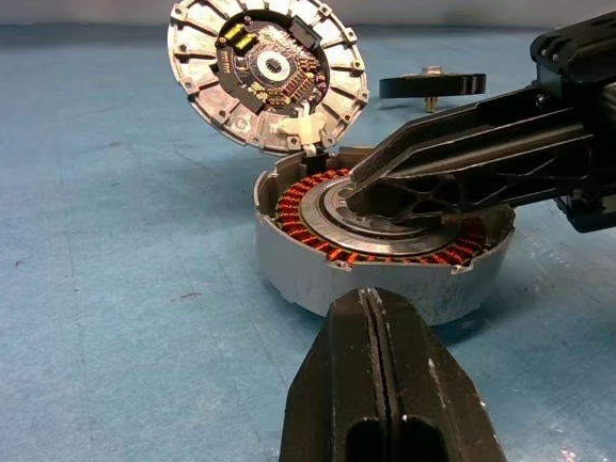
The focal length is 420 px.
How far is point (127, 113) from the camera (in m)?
0.28
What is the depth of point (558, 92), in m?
0.12
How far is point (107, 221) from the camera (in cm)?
18.7
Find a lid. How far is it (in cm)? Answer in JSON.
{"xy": [267, 64], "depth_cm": 19.2}
